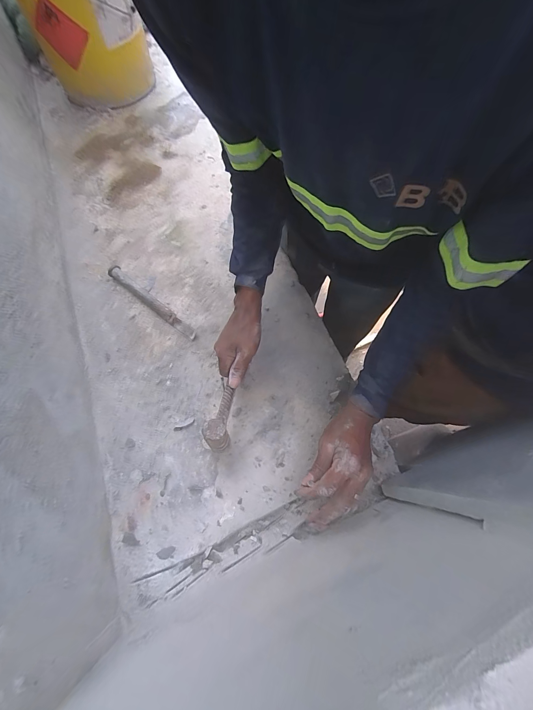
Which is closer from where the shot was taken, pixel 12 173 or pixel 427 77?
pixel 427 77

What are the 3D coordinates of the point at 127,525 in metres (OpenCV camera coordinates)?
(-0.209, 0.255, 0.428)

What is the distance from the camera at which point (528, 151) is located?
189 mm

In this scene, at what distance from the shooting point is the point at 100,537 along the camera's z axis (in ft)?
1.300

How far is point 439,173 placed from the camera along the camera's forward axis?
0.756ft

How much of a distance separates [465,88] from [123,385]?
56.6 cm

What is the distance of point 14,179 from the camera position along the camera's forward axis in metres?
0.523

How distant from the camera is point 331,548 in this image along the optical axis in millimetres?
358

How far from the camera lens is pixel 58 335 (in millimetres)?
476

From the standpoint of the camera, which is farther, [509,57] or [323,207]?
[323,207]

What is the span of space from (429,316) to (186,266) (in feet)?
1.618

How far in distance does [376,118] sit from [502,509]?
317mm

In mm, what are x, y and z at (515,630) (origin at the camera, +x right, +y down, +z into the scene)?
(124, 137, 143)

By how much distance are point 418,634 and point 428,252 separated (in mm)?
366

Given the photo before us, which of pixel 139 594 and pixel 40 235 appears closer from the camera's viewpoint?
pixel 139 594

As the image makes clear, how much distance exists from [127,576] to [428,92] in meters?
0.603

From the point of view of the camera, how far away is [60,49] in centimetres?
67.8

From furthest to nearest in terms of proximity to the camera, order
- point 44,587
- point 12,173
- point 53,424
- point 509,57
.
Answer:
1. point 12,173
2. point 53,424
3. point 44,587
4. point 509,57

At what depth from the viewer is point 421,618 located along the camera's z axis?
0.580 feet

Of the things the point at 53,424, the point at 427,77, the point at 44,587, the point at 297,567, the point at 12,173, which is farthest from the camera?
the point at 12,173

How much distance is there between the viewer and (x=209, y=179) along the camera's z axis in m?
0.726

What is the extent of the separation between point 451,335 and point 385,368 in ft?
0.485

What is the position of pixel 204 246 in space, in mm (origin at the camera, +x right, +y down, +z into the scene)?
(-145, -252, 661)
